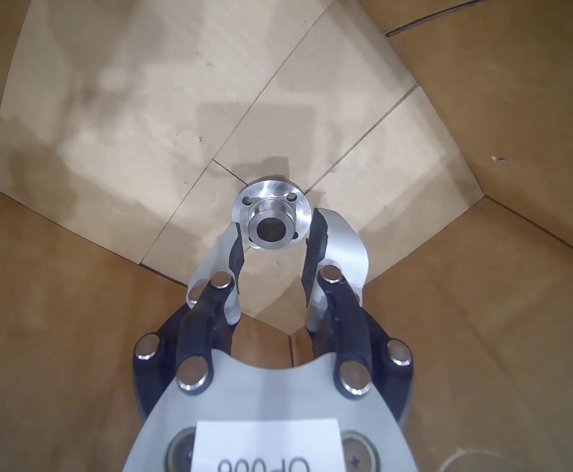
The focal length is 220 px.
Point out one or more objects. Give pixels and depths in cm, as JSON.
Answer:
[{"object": "small round metal flange", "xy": [271, 216], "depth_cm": 12.5}, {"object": "bare box floor", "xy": [147, 111], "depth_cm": 11.6}]

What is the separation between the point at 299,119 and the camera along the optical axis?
12.3 centimetres

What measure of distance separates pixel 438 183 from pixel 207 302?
0.171 meters

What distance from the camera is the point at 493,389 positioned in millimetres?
98

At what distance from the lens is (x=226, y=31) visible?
0.322 ft

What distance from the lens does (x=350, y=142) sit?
13.2cm

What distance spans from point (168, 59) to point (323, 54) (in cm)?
7.8

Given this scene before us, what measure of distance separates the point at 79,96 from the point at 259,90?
0.317 feet

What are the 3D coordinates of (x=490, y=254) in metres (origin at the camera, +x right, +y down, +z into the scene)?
(0.142, 0.017, 0.132)

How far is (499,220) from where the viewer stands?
138 millimetres

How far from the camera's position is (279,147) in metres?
0.131

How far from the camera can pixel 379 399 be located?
2.09 inches

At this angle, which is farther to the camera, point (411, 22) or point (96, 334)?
point (96, 334)

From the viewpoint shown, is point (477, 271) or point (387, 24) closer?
point (387, 24)

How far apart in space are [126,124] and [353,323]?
0.495 feet

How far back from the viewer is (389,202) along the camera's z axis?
0.156 metres

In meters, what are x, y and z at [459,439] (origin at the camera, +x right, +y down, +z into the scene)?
(0.097, 0.112, 0.098)

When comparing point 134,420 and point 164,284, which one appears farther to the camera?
point 164,284
